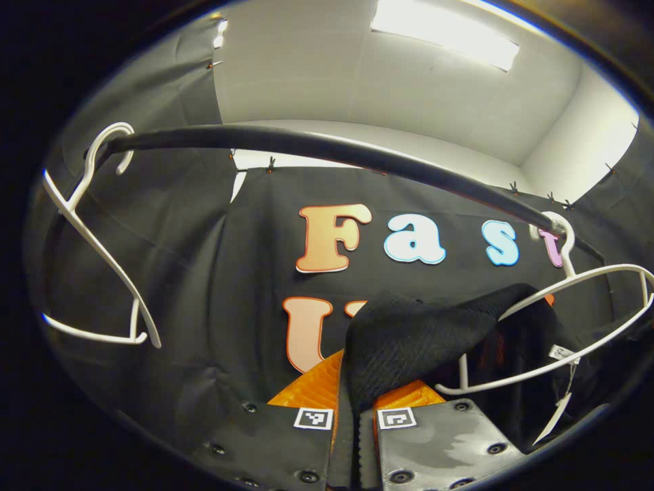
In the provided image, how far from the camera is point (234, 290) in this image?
717 mm

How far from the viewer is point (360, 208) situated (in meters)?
0.86

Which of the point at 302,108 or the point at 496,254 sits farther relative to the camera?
the point at 302,108

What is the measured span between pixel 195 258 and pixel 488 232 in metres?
1.16

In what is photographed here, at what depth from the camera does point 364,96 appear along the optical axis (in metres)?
1.23

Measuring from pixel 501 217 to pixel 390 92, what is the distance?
1.24 meters

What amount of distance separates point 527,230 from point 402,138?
1.22m

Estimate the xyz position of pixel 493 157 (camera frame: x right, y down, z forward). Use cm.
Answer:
(150.6, -95.5, 142.0)

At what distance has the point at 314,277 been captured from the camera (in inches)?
28.74

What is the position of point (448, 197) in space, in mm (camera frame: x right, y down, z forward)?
(572, -265, 897)

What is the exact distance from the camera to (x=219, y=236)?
798 mm

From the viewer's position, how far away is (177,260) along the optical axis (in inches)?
22.94

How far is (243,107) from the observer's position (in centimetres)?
138.1

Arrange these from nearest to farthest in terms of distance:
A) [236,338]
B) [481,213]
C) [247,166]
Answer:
1. [236,338]
2. [481,213]
3. [247,166]

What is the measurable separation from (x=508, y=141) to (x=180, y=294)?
2540 mm

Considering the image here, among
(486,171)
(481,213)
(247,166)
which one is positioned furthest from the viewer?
(486,171)

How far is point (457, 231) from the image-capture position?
0.79m

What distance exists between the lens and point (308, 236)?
0.81 meters

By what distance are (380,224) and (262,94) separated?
1.52 metres

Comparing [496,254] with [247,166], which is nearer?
[496,254]

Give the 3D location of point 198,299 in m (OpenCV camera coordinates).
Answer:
(-0.448, 0.205, 0.634)

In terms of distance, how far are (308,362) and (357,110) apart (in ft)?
5.90

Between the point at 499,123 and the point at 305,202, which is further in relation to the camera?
the point at 499,123
